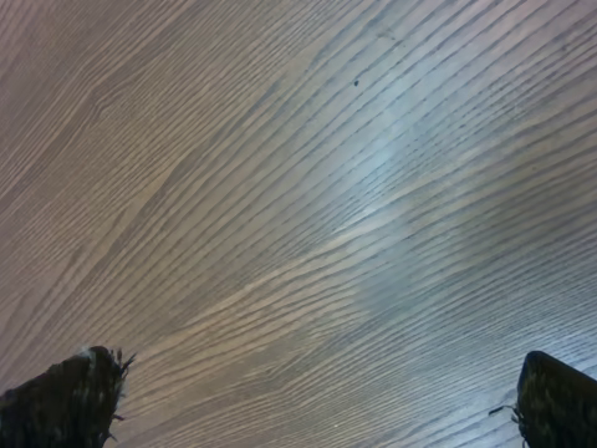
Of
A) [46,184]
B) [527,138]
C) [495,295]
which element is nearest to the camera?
[527,138]

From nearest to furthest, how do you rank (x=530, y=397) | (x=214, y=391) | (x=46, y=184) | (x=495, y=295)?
1. (x=530, y=397)
2. (x=495, y=295)
3. (x=214, y=391)
4. (x=46, y=184)

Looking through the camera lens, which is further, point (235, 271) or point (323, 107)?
point (235, 271)

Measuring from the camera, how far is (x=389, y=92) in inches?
10.85

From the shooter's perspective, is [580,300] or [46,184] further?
[46,184]

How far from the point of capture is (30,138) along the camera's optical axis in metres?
0.411

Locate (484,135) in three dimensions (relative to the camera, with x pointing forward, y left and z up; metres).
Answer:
(0.258, -0.123, 0.059)

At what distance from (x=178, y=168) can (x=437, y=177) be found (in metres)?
0.214

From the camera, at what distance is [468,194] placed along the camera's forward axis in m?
0.268

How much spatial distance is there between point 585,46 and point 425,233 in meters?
0.149

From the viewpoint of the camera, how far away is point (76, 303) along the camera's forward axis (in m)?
0.431

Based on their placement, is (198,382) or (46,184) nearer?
(198,382)

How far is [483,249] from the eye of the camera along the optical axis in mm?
271

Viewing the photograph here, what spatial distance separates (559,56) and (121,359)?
17.90 inches

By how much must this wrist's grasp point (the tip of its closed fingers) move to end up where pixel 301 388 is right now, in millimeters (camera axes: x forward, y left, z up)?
(253, 3, -107)

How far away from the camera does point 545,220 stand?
0.253 metres

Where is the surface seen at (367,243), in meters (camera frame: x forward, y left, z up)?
(0.302, -0.052, -0.015)

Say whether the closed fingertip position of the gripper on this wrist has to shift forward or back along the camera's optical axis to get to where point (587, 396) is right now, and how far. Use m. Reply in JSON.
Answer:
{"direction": "back", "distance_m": 0.026}

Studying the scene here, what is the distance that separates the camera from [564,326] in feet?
0.853

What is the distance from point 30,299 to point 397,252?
40.3cm

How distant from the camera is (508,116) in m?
0.250

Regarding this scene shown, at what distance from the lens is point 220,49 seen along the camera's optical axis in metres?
0.317

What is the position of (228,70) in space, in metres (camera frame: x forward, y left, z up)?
(0.319, 0.054, 0.120)

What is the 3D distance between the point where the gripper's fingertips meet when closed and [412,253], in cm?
21.1

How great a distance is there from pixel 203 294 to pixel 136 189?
0.112 metres

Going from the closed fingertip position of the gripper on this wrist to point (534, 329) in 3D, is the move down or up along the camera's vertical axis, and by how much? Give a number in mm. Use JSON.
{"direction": "down", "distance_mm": 38}

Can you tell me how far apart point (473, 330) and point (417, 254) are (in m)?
0.068
